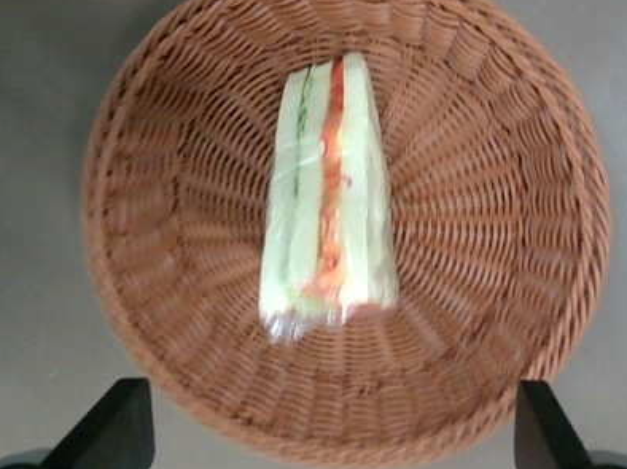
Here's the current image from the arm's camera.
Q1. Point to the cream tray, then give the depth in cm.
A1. There isn't a cream tray in this view.

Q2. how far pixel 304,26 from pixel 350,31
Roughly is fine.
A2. Straight line: 3 cm.

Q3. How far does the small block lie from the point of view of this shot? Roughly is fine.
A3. I can't find the small block in this picture.

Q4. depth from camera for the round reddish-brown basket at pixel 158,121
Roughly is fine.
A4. 37 cm, roughly.

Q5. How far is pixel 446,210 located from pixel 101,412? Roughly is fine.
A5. 26 cm

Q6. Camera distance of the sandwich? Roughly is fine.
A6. The sandwich sits about 29 cm away.

